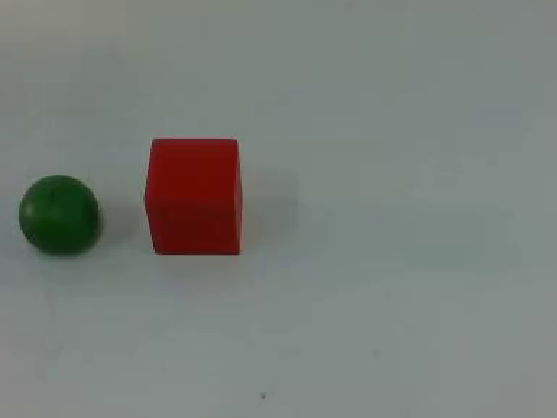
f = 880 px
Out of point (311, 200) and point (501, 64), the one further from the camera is point (501, 64).
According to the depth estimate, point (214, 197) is 46.1 cm from the camera.
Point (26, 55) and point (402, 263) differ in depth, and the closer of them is point (402, 263).
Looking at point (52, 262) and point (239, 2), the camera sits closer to point (52, 262).
